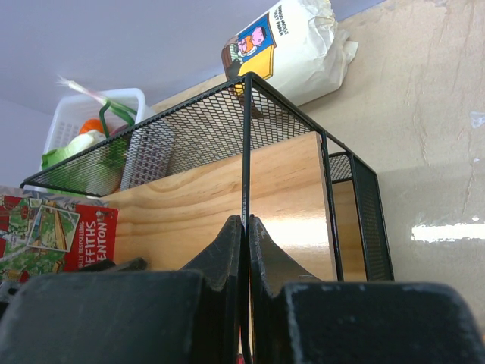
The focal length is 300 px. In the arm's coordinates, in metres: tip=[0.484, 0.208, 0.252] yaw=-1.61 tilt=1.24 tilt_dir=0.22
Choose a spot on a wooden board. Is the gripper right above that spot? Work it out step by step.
Wooden board: at (172, 215)
Where the gripper would land: (302, 234)
Offset right in the picture ~ -0.131 m
Offset up in the picture ~ 0.026 m
Picture right, in the arm's axes = (cos(yaw), sin(yaw)) = (cos(-1.61), sin(-1.61)) = (-0.039, -0.999)
Picture up, in the arm's axes = (-sin(yaw), cos(yaw)) = (0.999, -0.039)
Move = offset right * picture right + offset up * picture up = -0.131 * (-0.039, -0.999) + 0.026 * (0.999, -0.039) = (0.031, 0.130) m
Goal = tip + move = (0.484, 0.208) + (0.031, 0.130) = (0.515, 0.338) m
Distance to move = sqrt(0.031**2 + 0.130**2) = 0.134 m
Lined up (within 0.02 m)? 0.134 >= 0.02, so no
